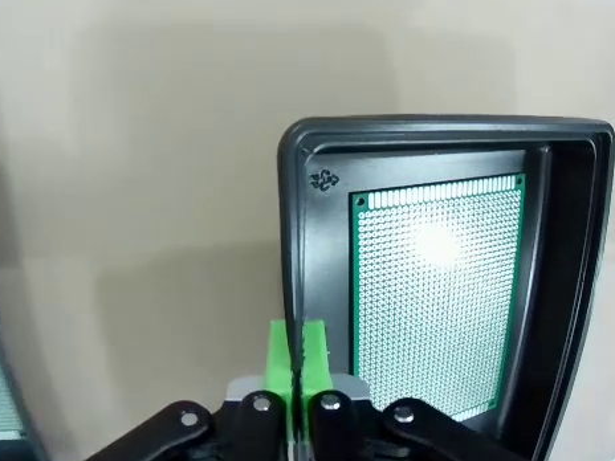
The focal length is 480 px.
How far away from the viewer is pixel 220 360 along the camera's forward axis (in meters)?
0.222

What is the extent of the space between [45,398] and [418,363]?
172mm

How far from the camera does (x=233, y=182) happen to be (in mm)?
206

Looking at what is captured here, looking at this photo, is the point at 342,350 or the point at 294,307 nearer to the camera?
the point at 294,307

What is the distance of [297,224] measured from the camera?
0.398 feet

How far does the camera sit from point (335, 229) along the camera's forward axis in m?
0.152

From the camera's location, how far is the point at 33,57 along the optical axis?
0.165m

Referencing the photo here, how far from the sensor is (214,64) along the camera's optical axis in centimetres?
19.1

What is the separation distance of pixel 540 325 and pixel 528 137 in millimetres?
86

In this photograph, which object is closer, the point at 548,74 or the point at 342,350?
the point at 342,350

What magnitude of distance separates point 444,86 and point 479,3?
0.055 m

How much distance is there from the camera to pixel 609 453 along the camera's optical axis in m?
0.389

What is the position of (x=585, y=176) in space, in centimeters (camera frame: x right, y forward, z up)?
(10.3, 15.6, 1.9)

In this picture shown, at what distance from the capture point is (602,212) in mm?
154

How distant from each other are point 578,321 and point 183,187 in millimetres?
173

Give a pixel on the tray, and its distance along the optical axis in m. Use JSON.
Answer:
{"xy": [302, 199], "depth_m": 0.121}

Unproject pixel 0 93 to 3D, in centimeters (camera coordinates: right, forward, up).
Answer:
(-12.7, 16.3, 5.5)

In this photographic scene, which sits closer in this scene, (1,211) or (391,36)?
(1,211)
